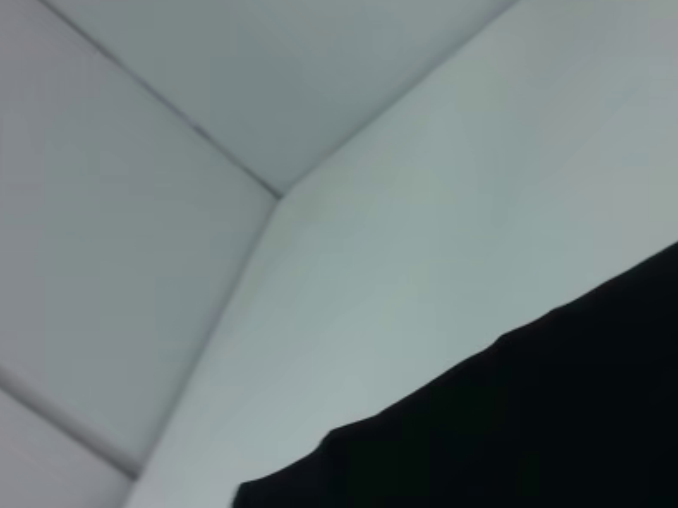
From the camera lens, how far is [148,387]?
1.051 metres

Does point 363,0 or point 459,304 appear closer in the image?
point 459,304

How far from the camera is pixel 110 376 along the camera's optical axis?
102.7 centimetres

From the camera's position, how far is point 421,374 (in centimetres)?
65.2

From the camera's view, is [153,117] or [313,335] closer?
[313,335]

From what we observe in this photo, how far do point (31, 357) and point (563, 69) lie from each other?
550 mm

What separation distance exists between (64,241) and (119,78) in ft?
0.770

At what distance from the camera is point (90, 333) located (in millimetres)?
1030

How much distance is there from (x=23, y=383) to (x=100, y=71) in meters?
0.391

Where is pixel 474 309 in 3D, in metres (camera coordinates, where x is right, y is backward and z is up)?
(0.085, -0.652, -0.035)

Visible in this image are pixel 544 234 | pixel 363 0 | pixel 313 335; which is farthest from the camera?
pixel 363 0

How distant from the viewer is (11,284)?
997 mm

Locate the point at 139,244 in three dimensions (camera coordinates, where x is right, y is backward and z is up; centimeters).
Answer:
(-21.4, -111.4, 1.0)

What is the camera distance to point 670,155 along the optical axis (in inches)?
22.84

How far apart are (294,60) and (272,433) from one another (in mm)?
484

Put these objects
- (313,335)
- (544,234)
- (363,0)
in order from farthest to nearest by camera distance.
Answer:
(363,0) > (313,335) > (544,234)

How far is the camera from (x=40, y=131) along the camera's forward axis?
1089mm

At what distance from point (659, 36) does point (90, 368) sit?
0.613 meters

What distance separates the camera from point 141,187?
3.761ft

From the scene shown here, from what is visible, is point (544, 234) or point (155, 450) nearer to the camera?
point (544, 234)

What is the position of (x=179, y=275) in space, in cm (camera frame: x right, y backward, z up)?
(-17.4, -113.2, -2.3)

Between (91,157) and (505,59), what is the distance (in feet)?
1.511

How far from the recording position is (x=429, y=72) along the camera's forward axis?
1101 mm
